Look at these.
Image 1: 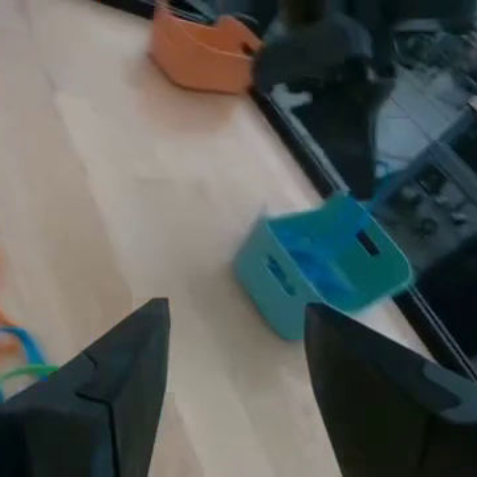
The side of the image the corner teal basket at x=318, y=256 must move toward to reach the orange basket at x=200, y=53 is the left.
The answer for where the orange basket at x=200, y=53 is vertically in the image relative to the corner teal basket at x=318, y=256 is up.
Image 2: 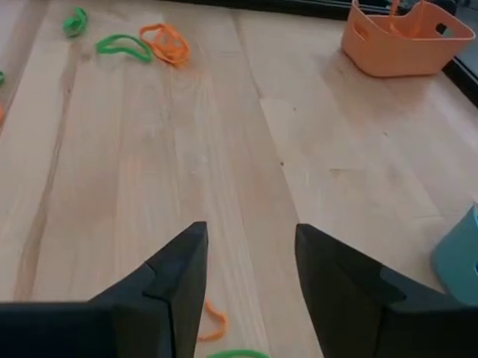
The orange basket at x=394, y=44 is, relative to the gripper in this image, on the right.
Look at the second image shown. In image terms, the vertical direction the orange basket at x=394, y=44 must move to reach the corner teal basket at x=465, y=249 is down.
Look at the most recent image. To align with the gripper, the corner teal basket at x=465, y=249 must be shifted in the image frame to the left.
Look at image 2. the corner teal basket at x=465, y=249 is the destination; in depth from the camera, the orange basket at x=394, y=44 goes closer
